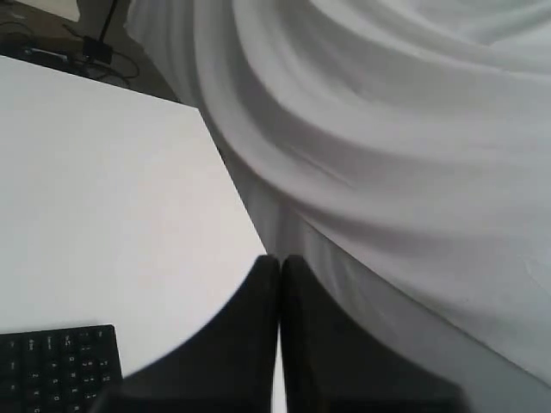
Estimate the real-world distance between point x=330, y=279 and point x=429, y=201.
429 millimetres
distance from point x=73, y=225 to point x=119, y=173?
167 millimetres
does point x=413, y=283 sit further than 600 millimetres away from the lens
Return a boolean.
true
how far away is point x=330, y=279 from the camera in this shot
1379 millimetres
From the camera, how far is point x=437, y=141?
1114 millimetres
